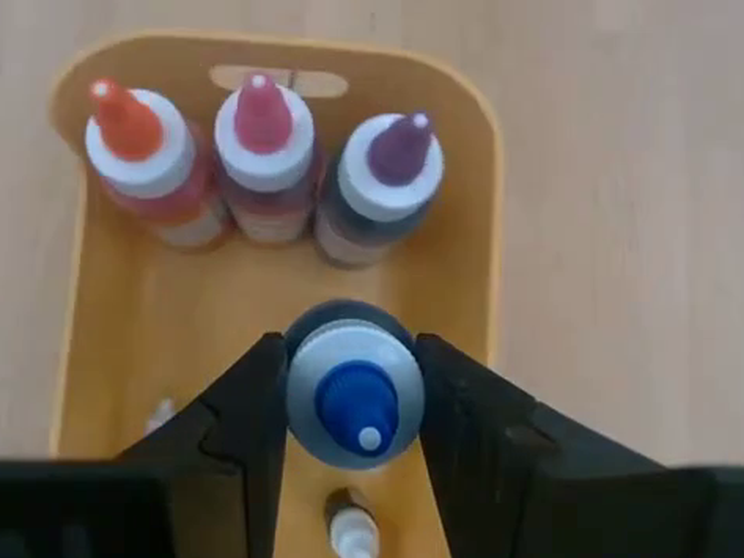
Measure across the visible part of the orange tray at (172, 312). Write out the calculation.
True size ≈ 14.2 cm
Edge pixels: (77, 245), (497, 241)
Size in the image = √((497 − 77)² + (245 − 241)²) = 420 px
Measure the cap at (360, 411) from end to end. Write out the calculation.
True size ≈ 1.7 cm
Edge pixels: (338, 367), (381, 453)
Size in the image = √((381 − 338)² + (453 − 367)²) = 96 px
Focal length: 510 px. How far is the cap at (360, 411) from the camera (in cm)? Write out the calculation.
Depth = focal length × true size / size in the image = 510 × 1.7 / 96 = 9.0 cm
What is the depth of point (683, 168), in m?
0.25
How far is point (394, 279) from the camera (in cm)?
23.2
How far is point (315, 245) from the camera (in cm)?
22.9
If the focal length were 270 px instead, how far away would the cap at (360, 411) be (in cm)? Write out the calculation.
Depth = focal length × true size / size in the image = 270 × 1.7 / 96 = 4.8 cm
